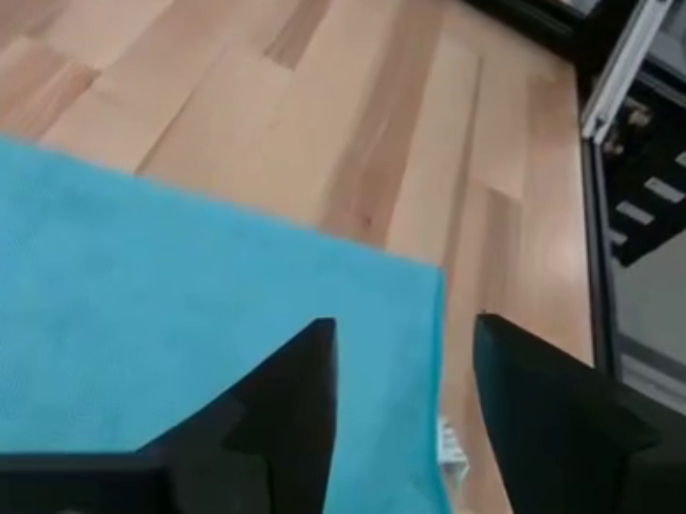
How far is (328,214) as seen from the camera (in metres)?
0.315

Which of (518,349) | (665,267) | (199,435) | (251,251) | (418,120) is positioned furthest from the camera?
(665,267)

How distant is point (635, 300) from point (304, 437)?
1505 millimetres

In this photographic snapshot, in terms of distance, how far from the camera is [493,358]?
0.092 m

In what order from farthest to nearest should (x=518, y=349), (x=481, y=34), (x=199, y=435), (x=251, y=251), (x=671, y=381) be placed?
1. (x=671, y=381)
2. (x=481, y=34)
3. (x=251, y=251)
4. (x=518, y=349)
5. (x=199, y=435)

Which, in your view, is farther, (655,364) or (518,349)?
(655,364)

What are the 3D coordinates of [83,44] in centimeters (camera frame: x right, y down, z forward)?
(-14.2, -11.7, 30.9)

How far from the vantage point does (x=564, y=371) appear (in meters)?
0.079

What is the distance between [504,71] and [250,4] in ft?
0.738

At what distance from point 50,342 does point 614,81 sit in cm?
46.3

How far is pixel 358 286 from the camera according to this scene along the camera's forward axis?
11.55 inches

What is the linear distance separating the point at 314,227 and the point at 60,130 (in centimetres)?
13.4

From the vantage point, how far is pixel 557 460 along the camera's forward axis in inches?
2.85

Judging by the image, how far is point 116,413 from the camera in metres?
0.217

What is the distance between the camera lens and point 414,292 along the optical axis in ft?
1.003

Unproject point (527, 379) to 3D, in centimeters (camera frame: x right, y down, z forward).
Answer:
(2.6, 1.7, 8.0)

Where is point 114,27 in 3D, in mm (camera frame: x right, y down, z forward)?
(-132, -133, 326)

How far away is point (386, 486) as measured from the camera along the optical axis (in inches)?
9.59

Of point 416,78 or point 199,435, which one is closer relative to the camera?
point 199,435

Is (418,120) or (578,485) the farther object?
(418,120)

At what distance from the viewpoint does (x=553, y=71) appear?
1.710 feet

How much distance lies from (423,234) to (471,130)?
0.121 meters
